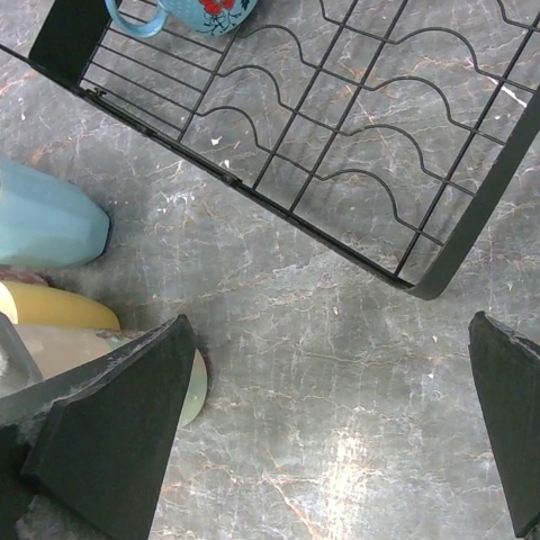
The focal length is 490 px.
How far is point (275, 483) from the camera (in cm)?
34.7
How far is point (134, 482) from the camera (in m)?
0.105
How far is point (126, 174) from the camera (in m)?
0.448
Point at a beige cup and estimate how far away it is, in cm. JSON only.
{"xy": [34, 304], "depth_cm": 34.7}
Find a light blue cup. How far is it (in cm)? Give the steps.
Pixel: (10, 216)
Endpoints: (6, 263), (33, 169)
Size in the image = √((33 − 6)² + (263 − 169)²) = 98 px
Actual size ≈ 7.5 cm
Distance = focal length × actual size ÷ size in the image = 490 × 7.5 ÷ 98 = 37.5 cm
